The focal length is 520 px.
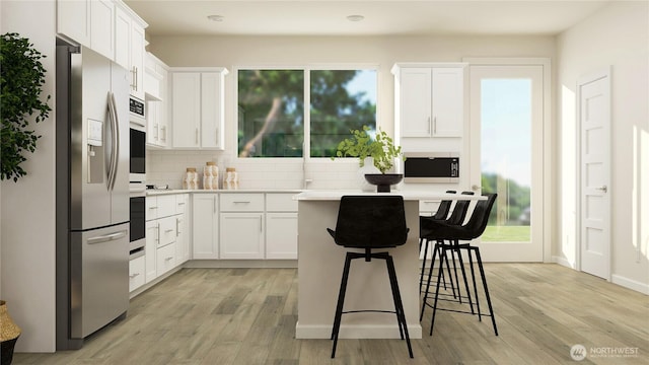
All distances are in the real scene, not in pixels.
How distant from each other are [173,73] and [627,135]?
520 cm

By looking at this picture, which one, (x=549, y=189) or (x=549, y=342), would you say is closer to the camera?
(x=549, y=342)

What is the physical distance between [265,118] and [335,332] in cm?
425

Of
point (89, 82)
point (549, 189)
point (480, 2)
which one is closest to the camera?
point (89, 82)

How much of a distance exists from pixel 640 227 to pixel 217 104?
4.88 m

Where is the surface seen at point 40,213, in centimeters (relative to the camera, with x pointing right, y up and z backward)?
(-170, -19, -310)

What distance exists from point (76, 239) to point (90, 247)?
0.13 m

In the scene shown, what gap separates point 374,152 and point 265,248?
2909mm

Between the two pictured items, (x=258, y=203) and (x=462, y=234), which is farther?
(x=258, y=203)

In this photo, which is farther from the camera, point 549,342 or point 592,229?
point 592,229

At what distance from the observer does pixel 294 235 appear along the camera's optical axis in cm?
622

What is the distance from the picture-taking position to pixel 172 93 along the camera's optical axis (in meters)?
6.55

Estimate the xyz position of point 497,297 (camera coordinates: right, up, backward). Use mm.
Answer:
(1553, -1034, -4656)

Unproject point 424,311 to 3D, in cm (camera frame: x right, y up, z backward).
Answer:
(80, -104, -416)

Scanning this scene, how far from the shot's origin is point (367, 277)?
11.4 feet

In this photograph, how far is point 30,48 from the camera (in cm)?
311

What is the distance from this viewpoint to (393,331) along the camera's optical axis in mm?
3420

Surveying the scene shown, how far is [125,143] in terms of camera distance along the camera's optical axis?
3674mm

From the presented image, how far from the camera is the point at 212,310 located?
4.17 m

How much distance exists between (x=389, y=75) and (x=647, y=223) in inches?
135

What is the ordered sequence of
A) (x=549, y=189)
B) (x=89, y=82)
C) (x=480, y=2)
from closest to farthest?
(x=89, y=82) → (x=480, y=2) → (x=549, y=189)

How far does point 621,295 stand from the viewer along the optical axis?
4.75m

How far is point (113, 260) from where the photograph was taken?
356 centimetres
